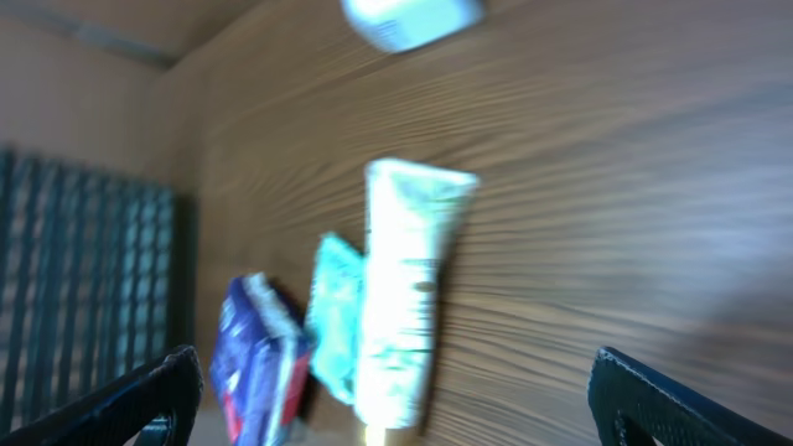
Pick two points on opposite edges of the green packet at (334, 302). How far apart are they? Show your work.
True span ≈ 13.5 cm
Opposite edges: (327, 388), (340, 238)
Apparent span = sqrt((340 - 327)^2 + (388 - 238)^2) = 151 px
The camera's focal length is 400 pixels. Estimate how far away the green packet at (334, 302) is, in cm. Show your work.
Distance from the camera = focal length * true span / apparent span = 400 * 13.5 / 151 = 35.8 cm
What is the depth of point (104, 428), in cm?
6.5
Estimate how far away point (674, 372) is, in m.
0.210
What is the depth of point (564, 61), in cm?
26.9
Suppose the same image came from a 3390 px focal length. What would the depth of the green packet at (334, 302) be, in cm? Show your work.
Distance from the camera = focal length * true span / apparent span = 3390 * 13.5 / 151 = 303.1 cm
